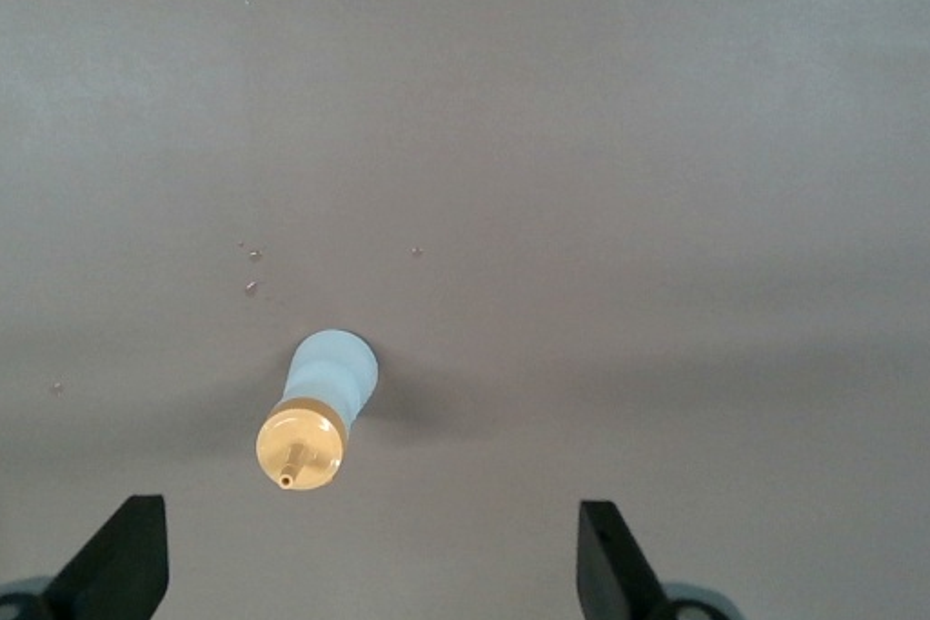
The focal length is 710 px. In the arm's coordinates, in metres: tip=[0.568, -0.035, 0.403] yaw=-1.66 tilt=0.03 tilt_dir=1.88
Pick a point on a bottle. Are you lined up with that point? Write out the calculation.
Bottle: pixel (300, 448)
Going straight down, the gripper lands at: (419, 268)
Offset right in the picture ≈ -0.069 m
Offset up in the picture ≈ -0.085 m
Picture right, in the arm's axes = (cos(yaw), sin(yaw)) = (cos(-1.66), sin(-1.66)) = (-0.089, -0.996)
Picture up, in the arm's axes = (-sin(yaw), cos(yaw)) = (0.996, -0.089)
Move = offset right × picture right + offset up × picture up = -0.069 × (-0.089, -0.996) + (-0.085) × (0.996, -0.089) = (-0.079, 0.076) m
Goal = tip + move = (0.568, -0.035) + (-0.079, 0.076) = (0.489, 0.041) m
Distance to move = √((-0.079)² + 0.076²) = 0.110 m
Lined up (within 0.02 m)? 0.110 ≥ 0.02, so no
